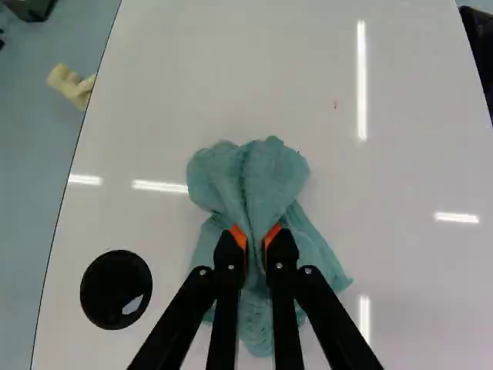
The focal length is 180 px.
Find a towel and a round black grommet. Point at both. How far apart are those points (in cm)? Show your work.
Towel: pixel (266, 178), depth ~ 18.4 cm
Round black grommet: pixel (116, 290), depth ~ 21.5 cm
Difference in the image plane ~ 21.9 cm
Depth difference = 21.5 - 18.4 = 3.1 cm
Distance = sqrt(difference in the image plane**2 + depth difference**2) = sqrt(21.9**2 + 3.1**2) = 22.1 cm
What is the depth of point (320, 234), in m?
0.21
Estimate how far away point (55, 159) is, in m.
1.06
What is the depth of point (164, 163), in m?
0.25
